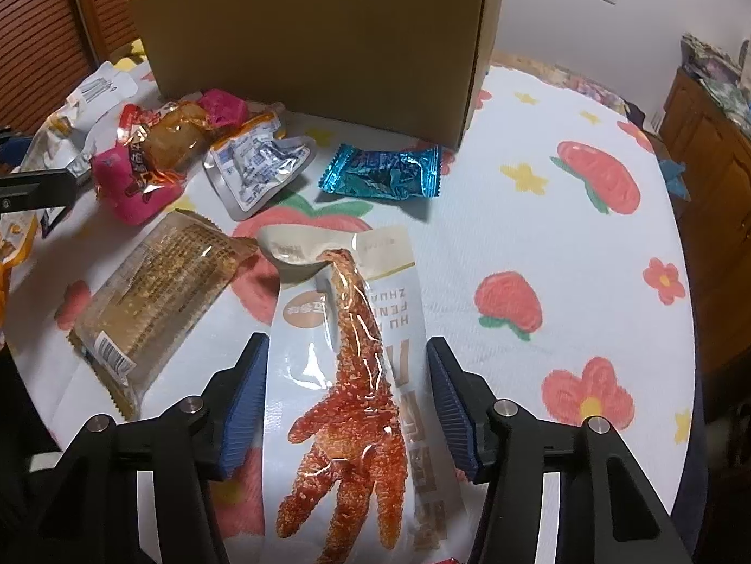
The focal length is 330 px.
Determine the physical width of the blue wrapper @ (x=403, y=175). Somewhere near 26mm.
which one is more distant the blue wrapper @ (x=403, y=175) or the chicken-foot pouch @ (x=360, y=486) The blue wrapper lies farther out.
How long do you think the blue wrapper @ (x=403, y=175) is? Somewhere around 62mm.
